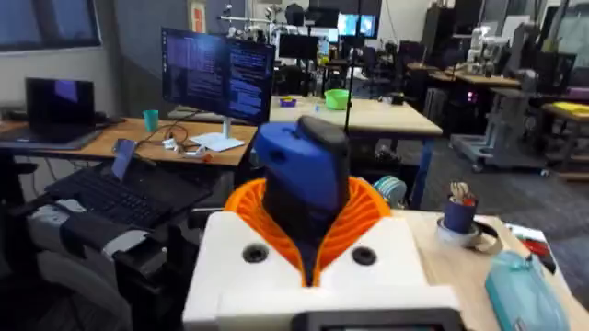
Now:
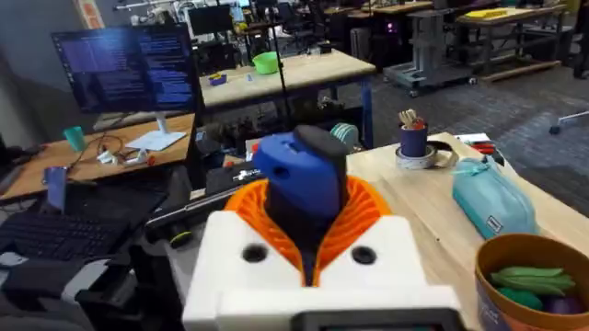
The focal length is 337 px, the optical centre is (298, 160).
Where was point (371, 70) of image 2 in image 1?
[437, 133]
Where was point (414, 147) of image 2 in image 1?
[457, 221]
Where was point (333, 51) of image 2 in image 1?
[404, 104]
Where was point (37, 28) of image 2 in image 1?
[152, 19]
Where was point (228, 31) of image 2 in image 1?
[310, 61]
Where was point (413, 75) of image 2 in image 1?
[481, 150]
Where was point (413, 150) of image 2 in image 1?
[456, 224]
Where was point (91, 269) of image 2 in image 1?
[132, 236]
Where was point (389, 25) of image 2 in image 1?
[469, 94]
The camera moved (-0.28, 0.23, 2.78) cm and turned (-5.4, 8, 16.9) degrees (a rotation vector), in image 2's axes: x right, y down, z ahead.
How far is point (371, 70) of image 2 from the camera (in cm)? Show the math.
Match in image 1: (437, 133)
Lens distortion: small
Without the rotation = (437, 133) rotated by (5.4, -8, -16.9) degrees = (369, 71)
Shift in x = 369 - 371 = -2 px, too small to triangulate
Depth ~ 221.6 cm
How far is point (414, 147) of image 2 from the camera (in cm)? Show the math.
Match in image 1: (457, 221)
Lens distortion: small
Without the rotation = (457, 221) rotated by (5.4, -8, -16.9) degrees = (408, 148)
Shift in x = 408 - 414 = -6 px, too small to triangulate
Depth ~ 83.1 cm
